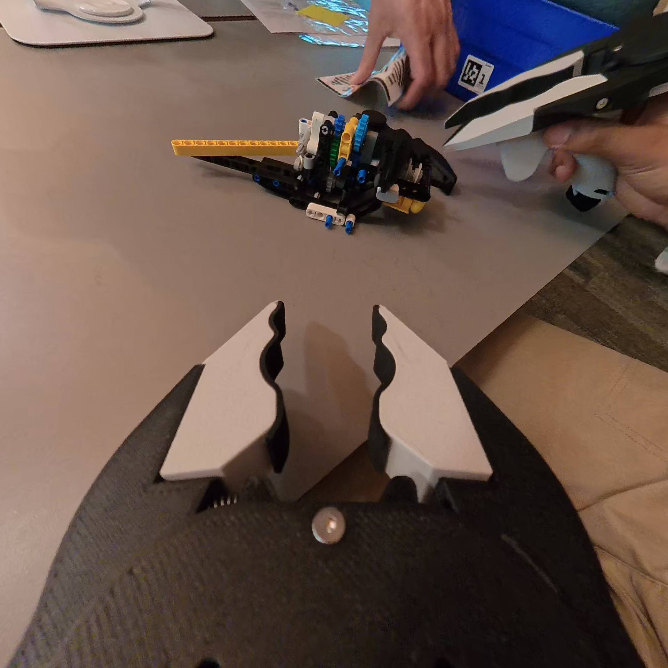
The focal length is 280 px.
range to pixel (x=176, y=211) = 21.0 centimetres
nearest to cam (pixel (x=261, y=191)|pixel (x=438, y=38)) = pixel (x=261, y=191)
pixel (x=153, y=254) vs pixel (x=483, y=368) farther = pixel (x=483, y=368)
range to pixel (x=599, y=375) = 23.7 centimetres
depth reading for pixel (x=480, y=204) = 27.0 centimetres
